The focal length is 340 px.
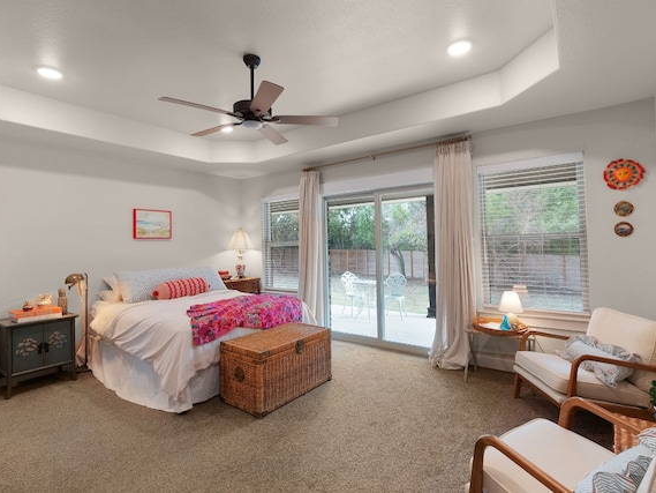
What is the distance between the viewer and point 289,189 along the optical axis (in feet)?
17.5

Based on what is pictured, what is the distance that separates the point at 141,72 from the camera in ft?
9.53

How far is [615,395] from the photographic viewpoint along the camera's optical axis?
2.26m

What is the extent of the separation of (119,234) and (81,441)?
268 cm

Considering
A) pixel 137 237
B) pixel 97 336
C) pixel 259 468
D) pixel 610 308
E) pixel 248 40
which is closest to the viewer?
pixel 259 468

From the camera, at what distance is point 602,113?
3119 millimetres

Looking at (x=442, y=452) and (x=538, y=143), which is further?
(x=538, y=143)

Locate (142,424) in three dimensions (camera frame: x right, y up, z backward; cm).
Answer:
(-142, -136, -260)

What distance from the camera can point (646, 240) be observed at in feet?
9.68

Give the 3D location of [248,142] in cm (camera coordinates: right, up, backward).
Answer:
(-113, 148, -485)

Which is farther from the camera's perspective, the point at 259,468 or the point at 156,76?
the point at 156,76

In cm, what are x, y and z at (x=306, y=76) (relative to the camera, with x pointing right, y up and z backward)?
(-20, 152, -306)

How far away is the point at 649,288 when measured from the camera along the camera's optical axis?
9.64 feet

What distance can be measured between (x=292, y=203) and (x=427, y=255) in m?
2.31

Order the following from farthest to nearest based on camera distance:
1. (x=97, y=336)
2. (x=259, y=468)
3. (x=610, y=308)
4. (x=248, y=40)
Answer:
(x=97, y=336)
(x=610, y=308)
(x=248, y=40)
(x=259, y=468)

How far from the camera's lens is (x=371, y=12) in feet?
7.27

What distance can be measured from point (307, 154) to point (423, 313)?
255cm

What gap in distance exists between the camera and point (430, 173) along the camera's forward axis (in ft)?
13.3

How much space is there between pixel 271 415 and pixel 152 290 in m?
2.26

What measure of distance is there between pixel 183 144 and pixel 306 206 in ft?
5.94

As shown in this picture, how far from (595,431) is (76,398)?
4.19m

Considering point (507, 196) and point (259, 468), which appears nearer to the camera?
point (259, 468)

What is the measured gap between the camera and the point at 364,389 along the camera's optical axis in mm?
3179
